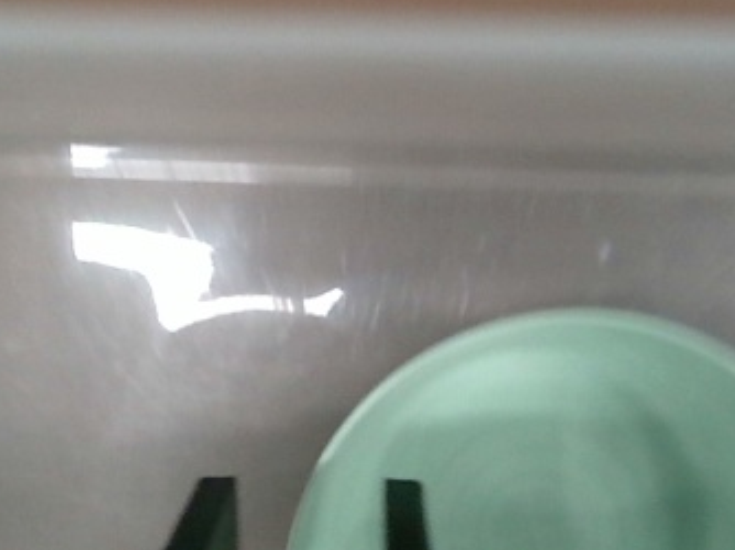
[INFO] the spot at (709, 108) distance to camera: 21.8 cm
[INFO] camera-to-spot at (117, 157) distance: 22.0 cm
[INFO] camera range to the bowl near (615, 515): 22.6 cm
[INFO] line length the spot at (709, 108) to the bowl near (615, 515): 10.9 cm
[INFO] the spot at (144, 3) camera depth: 22.1 cm
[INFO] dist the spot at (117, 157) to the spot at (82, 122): 1.3 cm
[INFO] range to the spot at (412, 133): 21.9 cm
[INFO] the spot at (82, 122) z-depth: 22.0 cm
